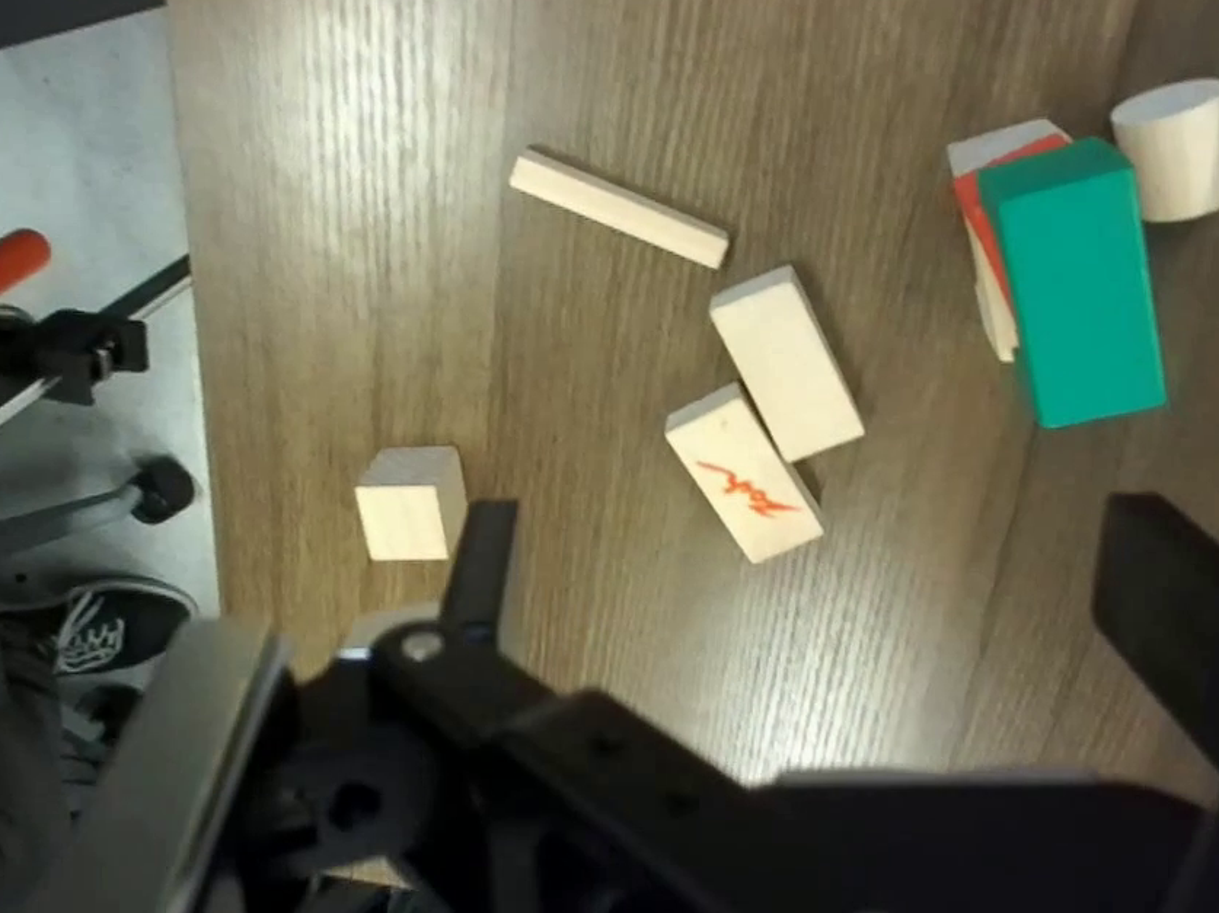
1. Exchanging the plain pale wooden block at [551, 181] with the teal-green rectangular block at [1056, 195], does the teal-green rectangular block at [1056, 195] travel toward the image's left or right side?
left
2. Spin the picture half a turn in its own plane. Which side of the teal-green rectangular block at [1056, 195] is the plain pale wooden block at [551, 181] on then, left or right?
right
